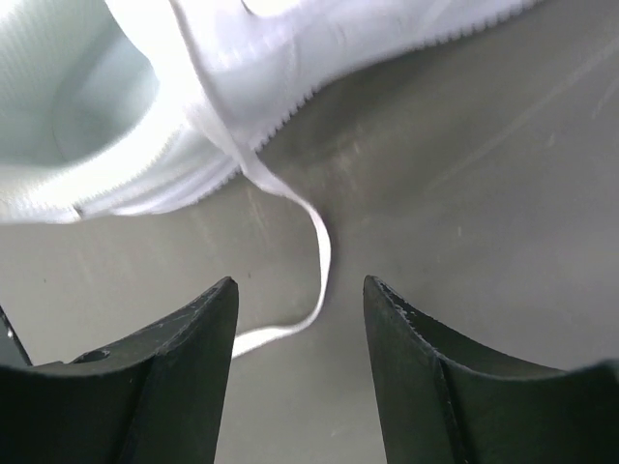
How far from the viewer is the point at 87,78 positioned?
0.475 ft

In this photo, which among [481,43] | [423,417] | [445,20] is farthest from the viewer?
[481,43]

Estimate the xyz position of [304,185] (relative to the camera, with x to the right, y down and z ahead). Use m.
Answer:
(-0.003, -0.025, 0.186)

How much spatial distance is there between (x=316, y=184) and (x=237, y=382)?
12.0cm

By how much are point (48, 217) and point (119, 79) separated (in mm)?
69

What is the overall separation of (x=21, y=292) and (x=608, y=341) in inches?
12.65

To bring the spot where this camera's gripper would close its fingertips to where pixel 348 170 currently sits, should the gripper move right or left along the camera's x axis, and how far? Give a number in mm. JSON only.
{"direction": "right", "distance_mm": 22}

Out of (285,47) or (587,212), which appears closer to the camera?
(285,47)

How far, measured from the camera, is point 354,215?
0.18 meters

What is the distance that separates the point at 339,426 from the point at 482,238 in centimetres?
12.5

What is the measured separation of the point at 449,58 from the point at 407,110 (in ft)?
0.09

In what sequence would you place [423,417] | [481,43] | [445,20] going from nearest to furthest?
[423,417] → [445,20] → [481,43]

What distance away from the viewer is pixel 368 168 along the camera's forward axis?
17.8cm

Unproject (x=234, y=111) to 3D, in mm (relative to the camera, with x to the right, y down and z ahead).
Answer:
(-20, -33, 100)

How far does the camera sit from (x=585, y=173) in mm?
161

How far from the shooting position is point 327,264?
19.0 cm

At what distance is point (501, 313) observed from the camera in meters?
0.18

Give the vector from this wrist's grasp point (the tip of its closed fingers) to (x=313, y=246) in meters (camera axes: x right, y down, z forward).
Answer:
(0.006, -0.014, 0.041)

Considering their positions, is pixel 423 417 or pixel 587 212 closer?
pixel 423 417

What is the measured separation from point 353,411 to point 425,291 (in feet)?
0.25

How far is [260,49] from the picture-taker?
0.09 meters

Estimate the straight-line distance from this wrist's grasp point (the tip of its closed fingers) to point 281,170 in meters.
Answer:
0.07

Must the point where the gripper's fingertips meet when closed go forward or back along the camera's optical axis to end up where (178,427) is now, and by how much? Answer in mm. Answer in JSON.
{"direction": "back", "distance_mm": 69}

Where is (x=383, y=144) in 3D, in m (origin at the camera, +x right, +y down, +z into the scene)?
(0.034, -0.042, 0.175)

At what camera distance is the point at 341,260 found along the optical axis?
18.9 cm

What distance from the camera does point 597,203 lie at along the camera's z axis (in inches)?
6.37
